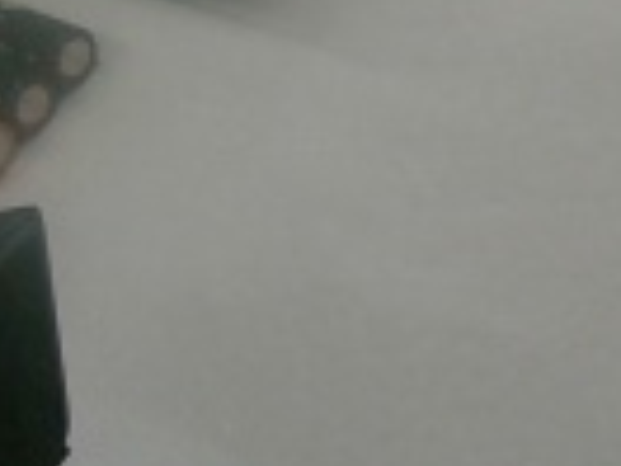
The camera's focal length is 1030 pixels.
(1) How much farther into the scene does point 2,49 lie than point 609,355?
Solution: 6.5 cm
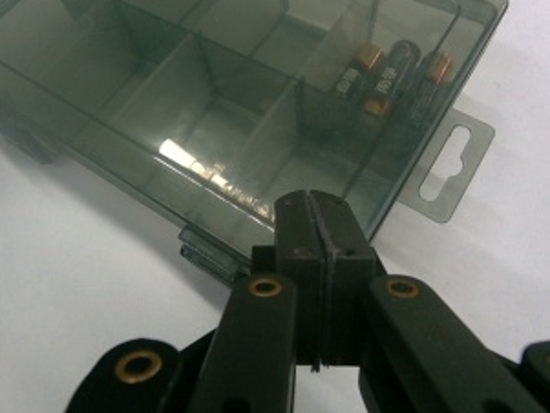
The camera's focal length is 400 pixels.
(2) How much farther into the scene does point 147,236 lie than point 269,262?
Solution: 8.3 cm
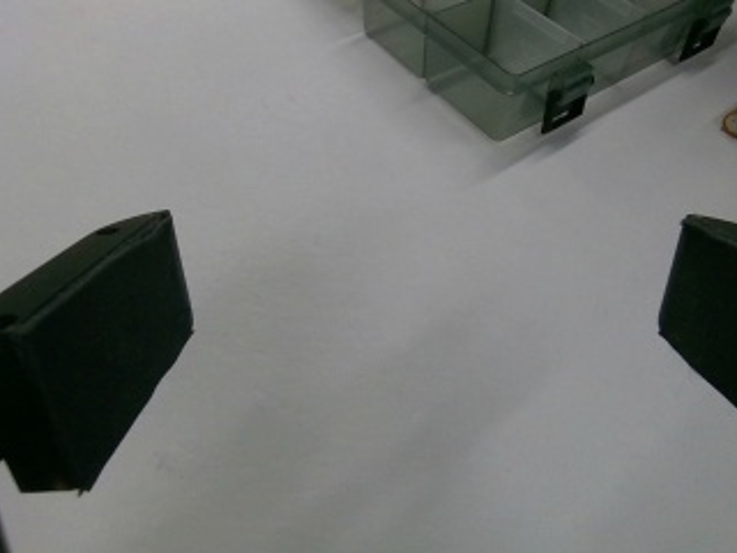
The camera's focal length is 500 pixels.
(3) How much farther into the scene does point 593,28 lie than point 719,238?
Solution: 19.9 cm
